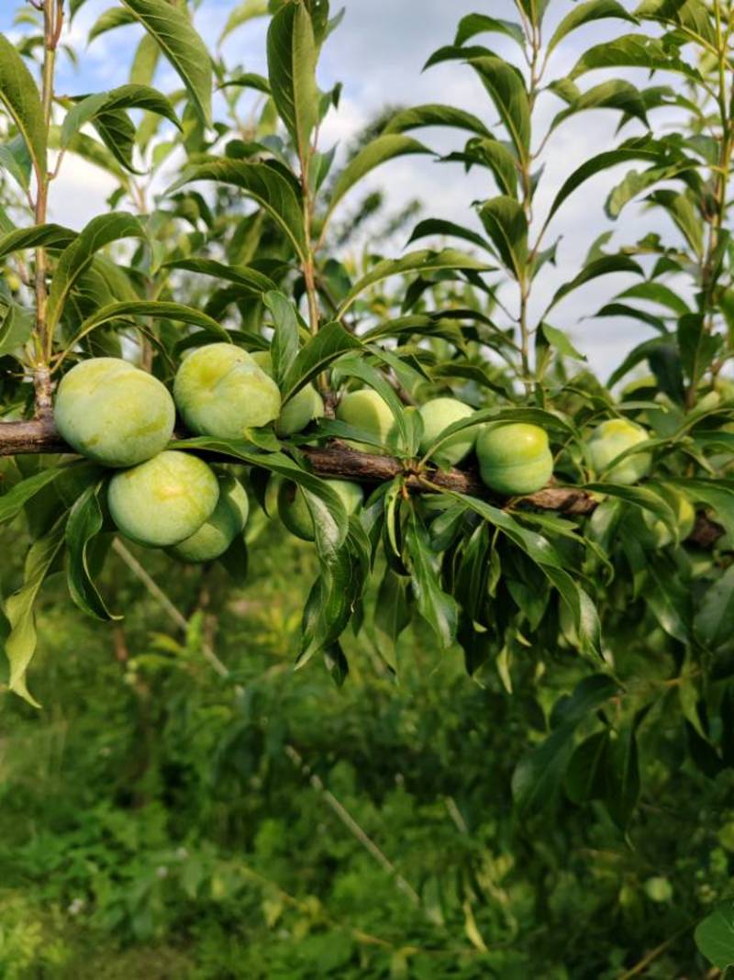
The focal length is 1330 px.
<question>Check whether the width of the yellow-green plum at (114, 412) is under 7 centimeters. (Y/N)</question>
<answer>Y.</answer>
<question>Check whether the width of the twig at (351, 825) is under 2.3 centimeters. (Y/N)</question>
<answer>Y.</answer>
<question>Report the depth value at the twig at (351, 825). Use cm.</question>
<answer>The camera is 145.0 centimeters from the twig at (351, 825).</answer>
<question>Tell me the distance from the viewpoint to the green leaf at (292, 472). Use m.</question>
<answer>It's about 0.493 meters away.</answer>
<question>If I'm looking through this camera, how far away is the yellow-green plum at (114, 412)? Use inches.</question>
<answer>19.4 inches.</answer>
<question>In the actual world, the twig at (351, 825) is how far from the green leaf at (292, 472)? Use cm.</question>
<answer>I get 102.8 centimeters.</answer>
